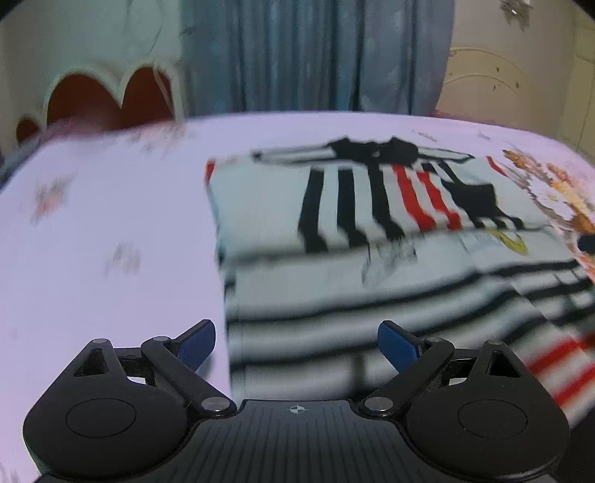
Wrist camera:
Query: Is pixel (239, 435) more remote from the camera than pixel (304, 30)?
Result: Nope
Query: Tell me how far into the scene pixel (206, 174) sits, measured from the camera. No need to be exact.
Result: 0.38 m
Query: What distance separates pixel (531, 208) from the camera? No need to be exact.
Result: 0.33 m
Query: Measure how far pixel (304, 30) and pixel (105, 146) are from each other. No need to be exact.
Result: 1.21 m
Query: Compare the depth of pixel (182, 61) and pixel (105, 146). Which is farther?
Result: Pixel (182, 61)
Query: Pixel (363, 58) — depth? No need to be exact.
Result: 1.20 m
